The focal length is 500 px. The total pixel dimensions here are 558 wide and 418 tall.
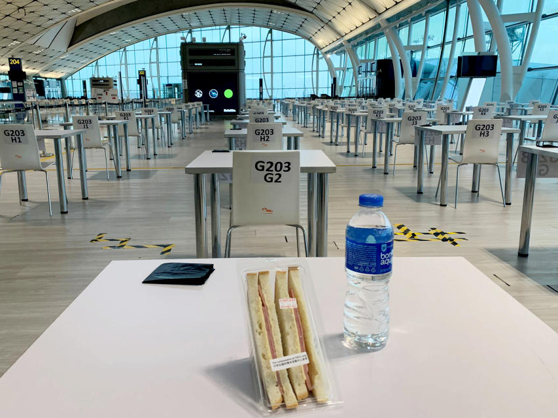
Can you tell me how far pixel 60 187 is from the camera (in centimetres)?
511

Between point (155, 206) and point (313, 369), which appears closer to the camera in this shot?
point (313, 369)

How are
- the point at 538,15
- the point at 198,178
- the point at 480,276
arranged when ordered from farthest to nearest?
the point at 538,15
the point at 198,178
the point at 480,276

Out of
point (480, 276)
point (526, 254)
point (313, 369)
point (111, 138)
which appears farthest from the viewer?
point (111, 138)

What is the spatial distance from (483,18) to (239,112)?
1061 cm

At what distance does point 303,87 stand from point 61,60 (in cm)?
2152

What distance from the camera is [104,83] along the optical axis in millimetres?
14109

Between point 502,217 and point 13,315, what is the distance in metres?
4.22

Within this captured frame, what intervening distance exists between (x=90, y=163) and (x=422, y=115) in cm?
567

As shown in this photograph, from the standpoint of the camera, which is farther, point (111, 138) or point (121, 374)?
point (111, 138)

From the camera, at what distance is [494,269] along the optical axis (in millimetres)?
3490

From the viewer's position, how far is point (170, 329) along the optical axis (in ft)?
3.40

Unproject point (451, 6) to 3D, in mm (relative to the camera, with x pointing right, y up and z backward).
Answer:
(5776, 6798, -17019)

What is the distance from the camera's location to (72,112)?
17.8m

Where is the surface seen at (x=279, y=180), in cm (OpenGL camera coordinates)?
(0, 16, -291)

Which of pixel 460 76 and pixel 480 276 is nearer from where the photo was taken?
pixel 480 276

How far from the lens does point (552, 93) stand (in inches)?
520

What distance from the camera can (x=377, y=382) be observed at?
85cm

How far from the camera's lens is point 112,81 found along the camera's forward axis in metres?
14.5

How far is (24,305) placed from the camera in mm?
2922

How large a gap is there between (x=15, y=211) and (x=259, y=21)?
3695 centimetres

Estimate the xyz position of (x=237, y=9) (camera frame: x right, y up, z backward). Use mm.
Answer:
(-3005, 14552, -36693)

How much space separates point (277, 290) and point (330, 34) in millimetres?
35010
